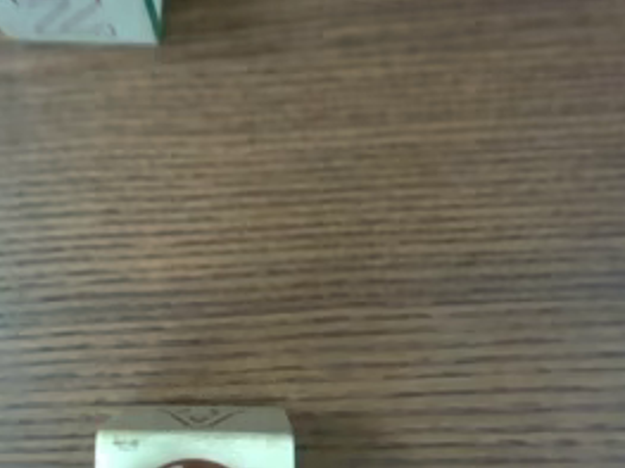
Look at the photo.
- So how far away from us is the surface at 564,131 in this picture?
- Approx. 15.5 cm
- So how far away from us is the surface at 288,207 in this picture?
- Approx. 14.9 cm
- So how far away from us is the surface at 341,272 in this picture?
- Approx. 14.9 cm
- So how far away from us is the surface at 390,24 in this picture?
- Approx. 15.4 cm
